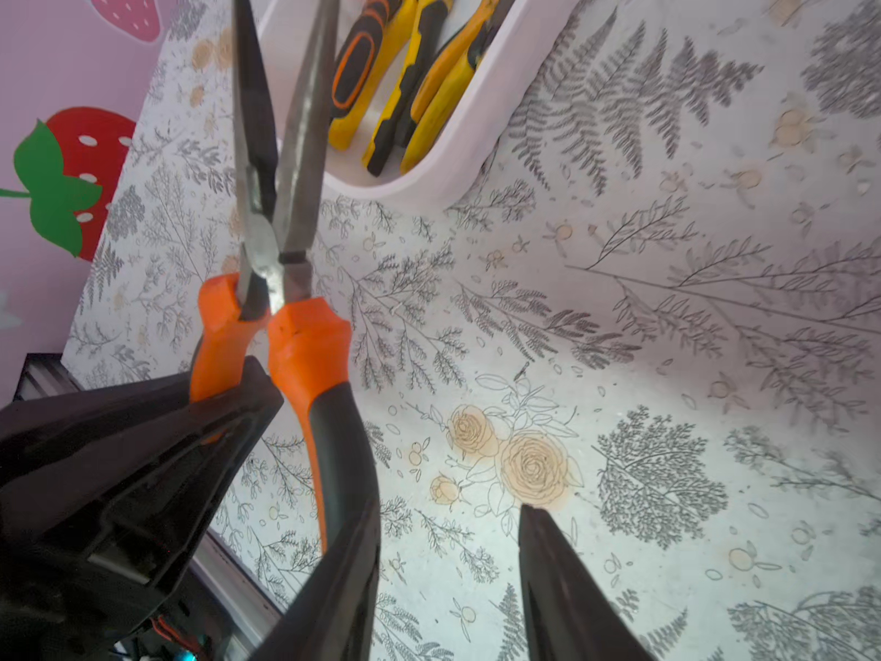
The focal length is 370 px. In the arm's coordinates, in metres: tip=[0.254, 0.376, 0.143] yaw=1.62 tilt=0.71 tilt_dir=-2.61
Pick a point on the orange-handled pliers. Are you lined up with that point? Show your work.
Orange-handled pliers: at (259, 299)
Going straight down, the gripper lands at: (529, 454)
Offset right in the picture ≈ -0.057 m
Offset up in the picture ≈ 0.059 m
Picture right, in the arm's axes = (cos(yaw), sin(yaw)) = (cos(1.62), sin(1.62)) = (-0.049, 0.999)
Picture up, in the arm's axes = (-sin(yaw), cos(yaw)) = (-0.999, -0.049)
Move = offset right × picture right + offset up × picture up = -0.057 × (-0.049, 0.999) + 0.059 × (-0.999, -0.049) = (-0.056, -0.060) m
Goal = tip + move = (0.254, 0.376) + (-0.056, -0.060) = (0.198, 0.316) m
Length of the move = √((-0.056)² + (-0.060)²) = 0.082 m
Lined up (within 0.02 m)? 0.082 ≥ 0.02, so no
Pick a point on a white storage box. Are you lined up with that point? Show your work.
White storage box: at (420, 191)
Going straight down, the gripper lands at: (529, 454)
Offset right in the picture ≈ -0.045 m
Offset up in the picture ≈ 0.129 m
Picture right, in the arm's axes = (cos(yaw), sin(yaw)) = (cos(1.62), sin(1.62)) = (-0.049, 0.999)
Picture up, in the arm's axes = (-sin(yaw), cos(yaw)) = (-0.999, -0.049)
Move = offset right × picture right + offset up × picture up = -0.045 × (-0.049, 0.999) + 0.129 × (-0.999, -0.049) = (-0.127, -0.051) m
Goal = tip + move = (0.254, 0.376) + (-0.127, -0.051) = (0.127, 0.325) m
Length of the move = √((-0.127)² + (-0.051)²) = 0.137 m
Lined up (within 0.02 m)? 0.137 ≥ 0.02, so no
